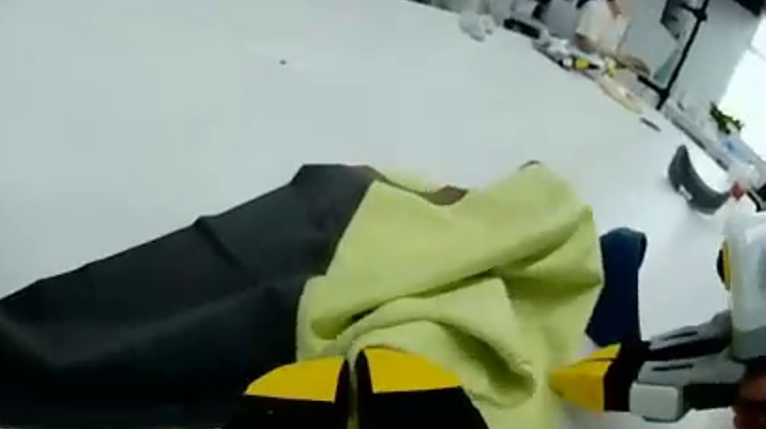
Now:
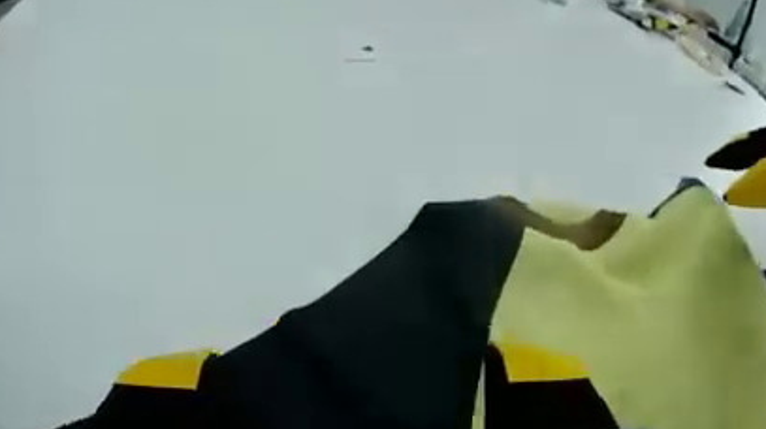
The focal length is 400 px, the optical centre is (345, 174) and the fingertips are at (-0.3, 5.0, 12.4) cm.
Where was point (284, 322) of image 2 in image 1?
[198, 222]
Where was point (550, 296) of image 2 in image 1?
[392, 224]
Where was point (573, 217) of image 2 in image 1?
[422, 183]
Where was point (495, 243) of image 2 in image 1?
[351, 189]
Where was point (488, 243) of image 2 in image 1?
[345, 188]
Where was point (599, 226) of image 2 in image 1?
[445, 195]
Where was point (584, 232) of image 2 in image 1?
[431, 196]
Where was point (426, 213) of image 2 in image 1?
[304, 171]
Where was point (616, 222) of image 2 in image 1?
[460, 195]
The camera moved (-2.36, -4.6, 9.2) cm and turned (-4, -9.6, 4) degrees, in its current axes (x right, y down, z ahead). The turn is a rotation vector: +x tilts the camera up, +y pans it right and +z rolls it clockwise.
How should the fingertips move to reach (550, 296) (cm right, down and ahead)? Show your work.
Same point in image 1: (392, 224)
Lens distortion: too large to triangulate
Depth by eye: about 17.9 cm
Right of the camera: about 10.5 cm
Down from the camera: about 6.3 cm
From the fingertips = (right, down, depth) - fingertips = (10.5, 6.3, 17.9) - (-0.3, 5.0, 12.4) = (10.8, 1.3, 5.5) cm
Between the fingers? no
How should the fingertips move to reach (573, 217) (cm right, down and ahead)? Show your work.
Same point in image 1: (422, 183)
Lens distortion: too large to triangulate
Depth by eye: about 22.1 cm
Right of the camera: about 14.3 cm
Down from the camera: about 2.7 cm
From the fingertips = (right, down, depth) - fingertips = (14.3, 2.7, 22.1) - (-0.3, 5.0, 12.4) = (14.6, -2.3, 9.7) cm
Between the fingers? no
